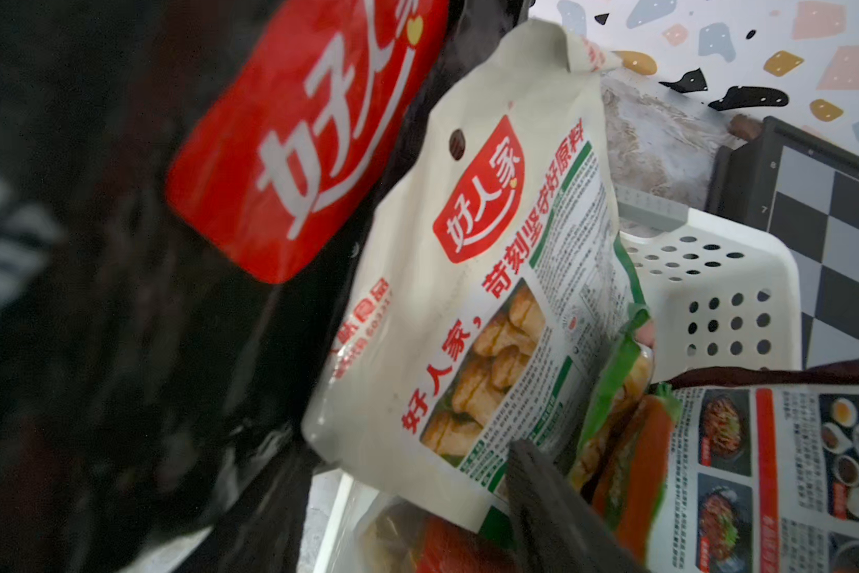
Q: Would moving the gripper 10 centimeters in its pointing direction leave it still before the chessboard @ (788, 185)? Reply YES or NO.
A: YES.
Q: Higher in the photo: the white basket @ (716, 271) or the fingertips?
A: In the photo, the white basket @ (716, 271) appears higher than the fingertips.
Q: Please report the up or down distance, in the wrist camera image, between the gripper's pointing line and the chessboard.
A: Looks like 1.8 centimeters up.
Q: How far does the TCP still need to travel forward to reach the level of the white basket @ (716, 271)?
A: Estimated 14.3 centimeters.
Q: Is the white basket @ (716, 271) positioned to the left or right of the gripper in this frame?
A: Right, that's it.
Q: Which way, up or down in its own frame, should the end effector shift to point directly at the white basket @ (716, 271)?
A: Shift down.
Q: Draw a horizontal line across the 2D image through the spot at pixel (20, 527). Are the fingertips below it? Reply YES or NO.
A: NO.
